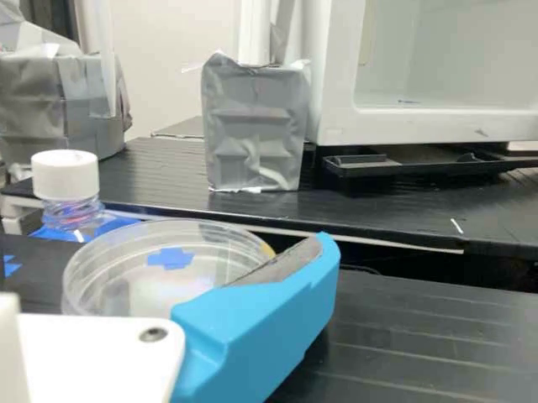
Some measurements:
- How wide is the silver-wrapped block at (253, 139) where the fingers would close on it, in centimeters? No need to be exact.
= 9
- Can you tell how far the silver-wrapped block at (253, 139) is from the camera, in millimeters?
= 333
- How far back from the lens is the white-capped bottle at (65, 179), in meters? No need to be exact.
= 0.24
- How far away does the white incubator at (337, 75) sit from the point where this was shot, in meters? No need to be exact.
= 0.33
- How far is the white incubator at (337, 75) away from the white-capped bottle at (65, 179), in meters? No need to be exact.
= 0.24
